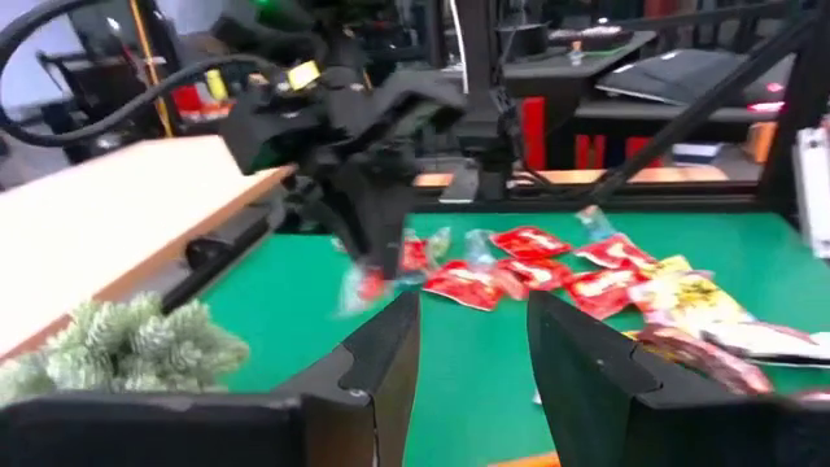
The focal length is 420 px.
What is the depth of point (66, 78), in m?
2.102
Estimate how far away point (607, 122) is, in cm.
86.4
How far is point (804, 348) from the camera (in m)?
0.328
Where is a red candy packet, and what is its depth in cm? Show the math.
Position in the image: (468, 286)
Opposite edges: (434, 272), (501, 297)
Size in the image = sqrt((501 - 434)**2 + (297 - 272)**2) = 72 px
Physical size ~ 8.6 cm
Distance = focal length * physical size / size in the image = 420 * 8.6 / 72 = 50.2 cm
